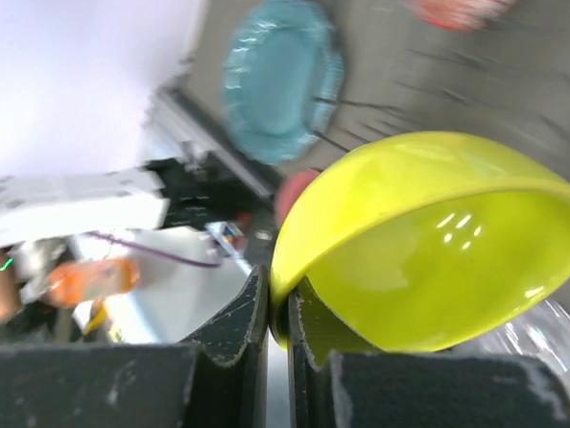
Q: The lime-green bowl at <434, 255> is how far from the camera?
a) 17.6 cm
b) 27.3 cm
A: a
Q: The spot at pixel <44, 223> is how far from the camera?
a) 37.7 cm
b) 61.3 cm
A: a
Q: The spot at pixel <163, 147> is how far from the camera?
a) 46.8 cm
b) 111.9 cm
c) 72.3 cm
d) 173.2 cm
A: c
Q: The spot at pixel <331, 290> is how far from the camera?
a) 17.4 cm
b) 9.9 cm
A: a
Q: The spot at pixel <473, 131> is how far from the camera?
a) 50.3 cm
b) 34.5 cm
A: b
